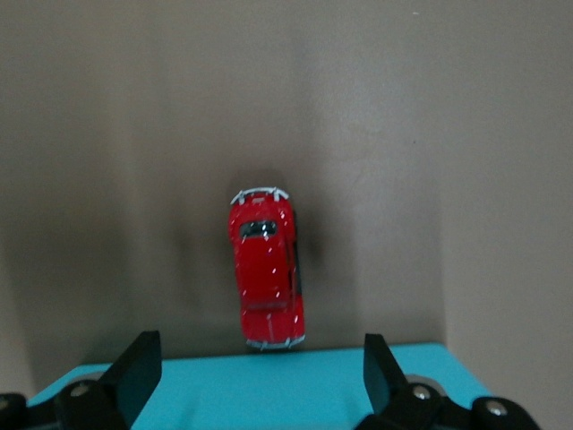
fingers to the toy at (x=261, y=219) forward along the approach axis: 69 mm
